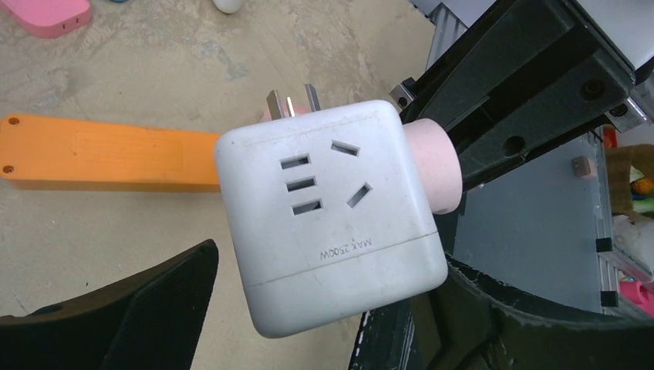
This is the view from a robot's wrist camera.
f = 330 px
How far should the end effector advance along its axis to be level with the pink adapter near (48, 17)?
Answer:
Something like 213mm.
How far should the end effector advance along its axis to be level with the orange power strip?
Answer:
Something like 100mm.
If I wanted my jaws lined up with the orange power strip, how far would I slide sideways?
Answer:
Close to 192mm to the left.
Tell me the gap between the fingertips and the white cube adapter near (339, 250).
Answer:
The white cube adapter near (339, 250) is 65mm away.
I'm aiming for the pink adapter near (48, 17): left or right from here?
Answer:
My answer: left.
